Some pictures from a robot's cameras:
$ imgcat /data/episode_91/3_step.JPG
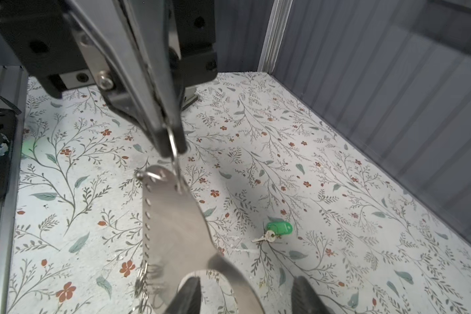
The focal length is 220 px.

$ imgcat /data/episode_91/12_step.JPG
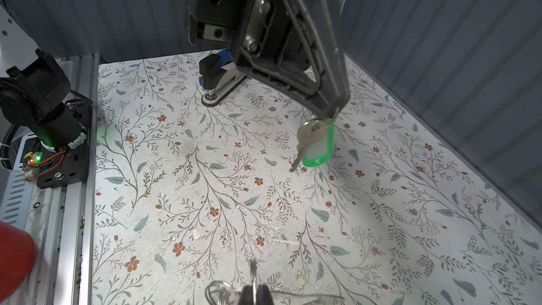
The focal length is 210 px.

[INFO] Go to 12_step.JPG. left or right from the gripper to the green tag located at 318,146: Right.
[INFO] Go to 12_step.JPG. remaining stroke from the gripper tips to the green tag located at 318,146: 0.056 m.
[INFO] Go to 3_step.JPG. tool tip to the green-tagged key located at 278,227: 0.296 m.
